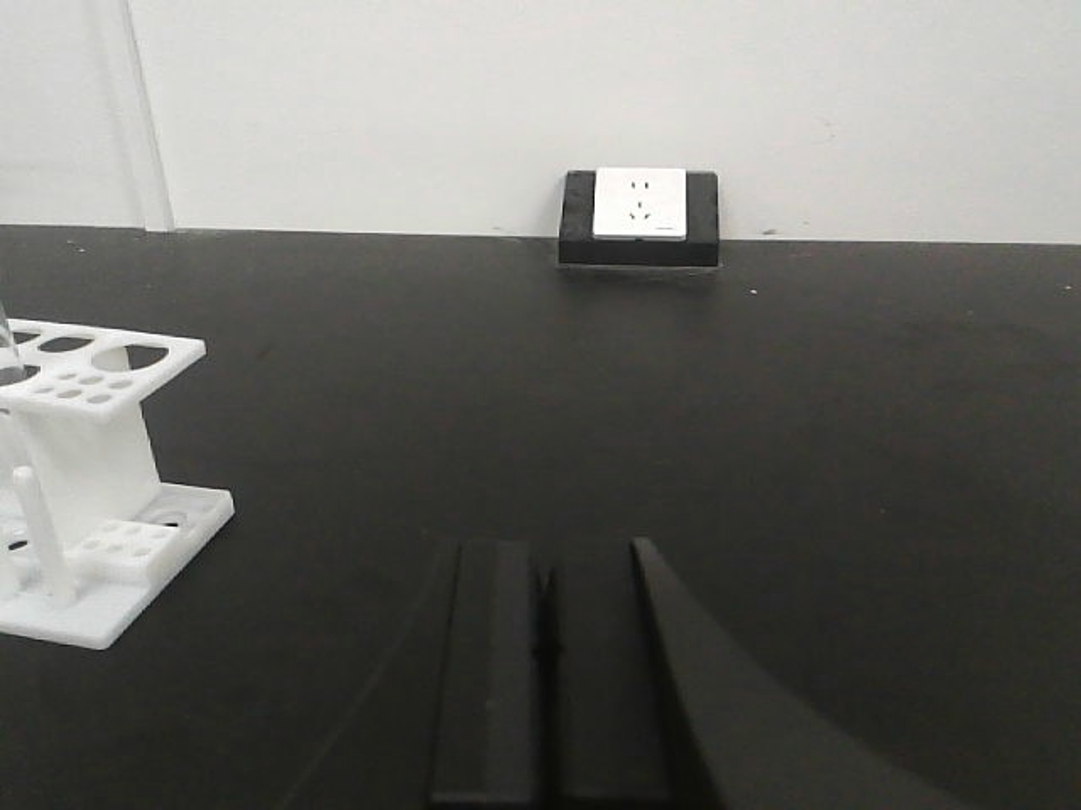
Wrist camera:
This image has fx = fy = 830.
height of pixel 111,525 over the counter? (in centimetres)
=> 2 cm.
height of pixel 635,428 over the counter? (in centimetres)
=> 0 cm.
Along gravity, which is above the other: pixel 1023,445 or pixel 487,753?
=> Pixel 487,753.
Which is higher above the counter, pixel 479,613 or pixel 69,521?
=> Pixel 479,613.
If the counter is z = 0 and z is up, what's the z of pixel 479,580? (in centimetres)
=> 18 cm.
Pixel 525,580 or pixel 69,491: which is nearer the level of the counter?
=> Pixel 69,491.
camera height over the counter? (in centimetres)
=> 25 cm.
